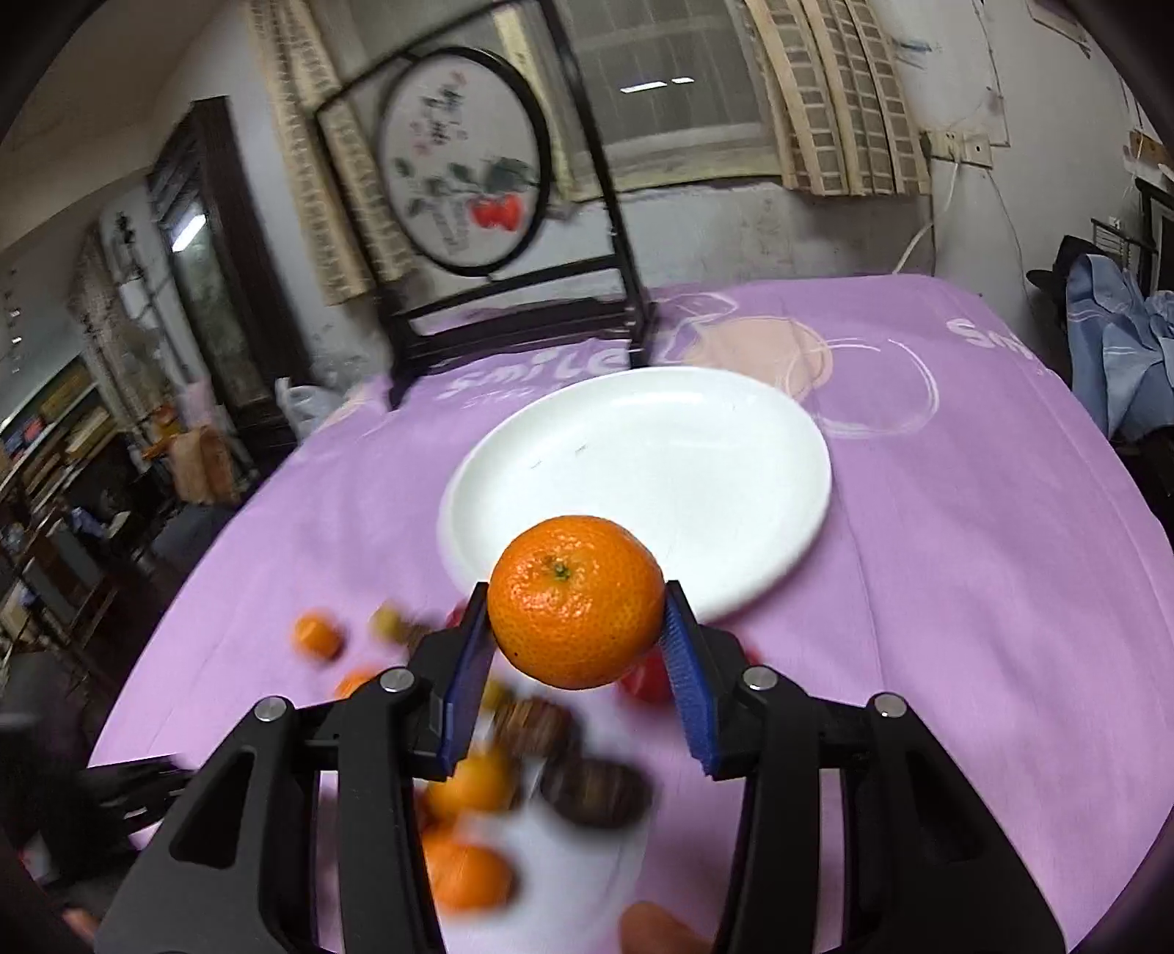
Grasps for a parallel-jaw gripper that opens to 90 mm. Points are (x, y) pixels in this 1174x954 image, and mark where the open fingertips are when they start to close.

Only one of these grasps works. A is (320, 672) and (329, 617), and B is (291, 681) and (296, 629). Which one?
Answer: A

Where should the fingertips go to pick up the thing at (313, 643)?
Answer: [[292, 667], [359, 616]]

